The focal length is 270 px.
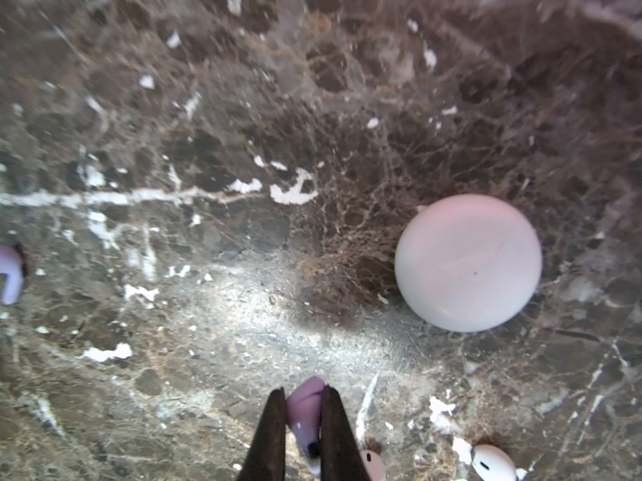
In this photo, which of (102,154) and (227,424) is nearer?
(102,154)

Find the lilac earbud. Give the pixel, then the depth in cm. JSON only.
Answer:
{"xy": [303, 406], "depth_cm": 9.0}

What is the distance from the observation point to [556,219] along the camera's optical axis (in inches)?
4.56

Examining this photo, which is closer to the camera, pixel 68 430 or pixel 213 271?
pixel 213 271

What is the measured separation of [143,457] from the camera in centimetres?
15.4

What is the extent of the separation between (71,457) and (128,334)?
101 mm

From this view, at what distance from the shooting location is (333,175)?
0.387ft

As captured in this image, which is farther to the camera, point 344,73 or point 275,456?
point 344,73

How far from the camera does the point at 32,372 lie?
0.489ft

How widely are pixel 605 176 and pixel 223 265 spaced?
0.16m

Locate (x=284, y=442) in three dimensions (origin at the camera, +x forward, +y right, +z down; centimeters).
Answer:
(7.3, -1.0, 5.2)

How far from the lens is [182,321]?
135mm

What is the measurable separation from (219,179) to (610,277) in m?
0.17

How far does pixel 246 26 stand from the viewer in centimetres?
11.0

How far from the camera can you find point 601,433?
0.13 metres

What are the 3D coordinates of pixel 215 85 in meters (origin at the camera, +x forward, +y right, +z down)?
(0.114, -0.046, -0.062)

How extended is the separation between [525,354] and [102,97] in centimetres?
22.1

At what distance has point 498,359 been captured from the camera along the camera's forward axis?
0.419ft
